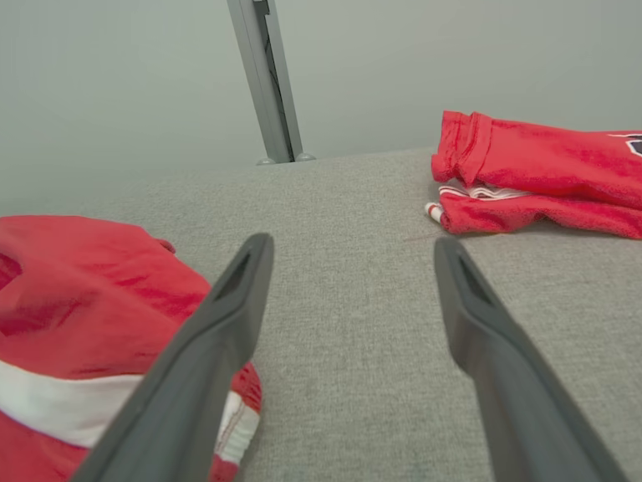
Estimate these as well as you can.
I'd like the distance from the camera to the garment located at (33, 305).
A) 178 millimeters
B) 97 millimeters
A) 178 millimeters
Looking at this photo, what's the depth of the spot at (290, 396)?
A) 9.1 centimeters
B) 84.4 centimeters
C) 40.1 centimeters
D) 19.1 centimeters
D) 19.1 centimeters
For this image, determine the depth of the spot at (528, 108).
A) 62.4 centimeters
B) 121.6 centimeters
A) 62.4 centimeters
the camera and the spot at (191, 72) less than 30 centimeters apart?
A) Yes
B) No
B) No
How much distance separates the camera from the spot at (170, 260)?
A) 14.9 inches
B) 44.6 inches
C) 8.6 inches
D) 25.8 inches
C) 8.6 inches
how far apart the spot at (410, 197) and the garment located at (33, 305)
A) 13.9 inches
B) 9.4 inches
B) 9.4 inches
